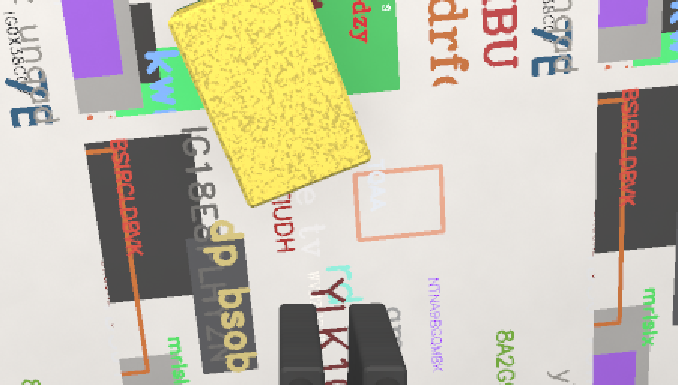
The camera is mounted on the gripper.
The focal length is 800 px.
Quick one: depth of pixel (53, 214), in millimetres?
380 millimetres.
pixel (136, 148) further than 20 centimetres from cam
Yes.
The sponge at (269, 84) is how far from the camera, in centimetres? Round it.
34 centimetres.
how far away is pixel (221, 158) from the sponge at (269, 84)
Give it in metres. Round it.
0.06 metres.
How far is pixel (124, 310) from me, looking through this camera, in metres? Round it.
0.40 metres.
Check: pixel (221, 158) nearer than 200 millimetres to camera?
No.
